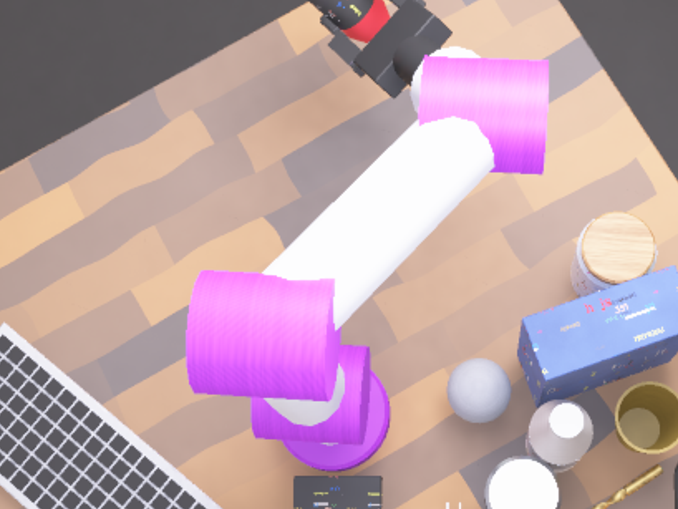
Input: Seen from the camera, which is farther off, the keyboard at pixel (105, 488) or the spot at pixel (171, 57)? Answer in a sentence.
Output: Of the keyboard at pixel (105, 488) and the spot at pixel (171, 57), the one sitting further away is the spot at pixel (171, 57).
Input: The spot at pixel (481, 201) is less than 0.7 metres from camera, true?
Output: no
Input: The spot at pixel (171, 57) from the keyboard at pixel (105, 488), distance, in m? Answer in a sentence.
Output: Going straight from the spot at pixel (171, 57) to the keyboard at pixel (105, 488) covers 1.02 metres.
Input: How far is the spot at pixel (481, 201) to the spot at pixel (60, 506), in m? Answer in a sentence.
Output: The spot at pixel (60, 506) lies at a distance from the spot at pixel (481, 201) of about 0.55 metres.
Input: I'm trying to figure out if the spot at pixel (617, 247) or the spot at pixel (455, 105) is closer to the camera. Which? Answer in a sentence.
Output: Of the spot at pixel (617, 247) and the spot at pixel (455, 105), the shallower in depth is the spot at pixel (455, 105).
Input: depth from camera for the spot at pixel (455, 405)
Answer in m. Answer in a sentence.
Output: Looking through the camera, the spot at pixel (455, 405) is about 1.40 metres away.
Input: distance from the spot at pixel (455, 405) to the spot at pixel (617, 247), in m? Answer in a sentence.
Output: Taking depth into account, the spot at pixel (455, 405) and the spot at pixel (617, 247) are 0.23 metres apart.
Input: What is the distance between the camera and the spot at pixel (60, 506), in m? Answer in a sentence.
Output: The estimated depth of the spot at pixel (60, 506) from the camera is 1.45 metres.
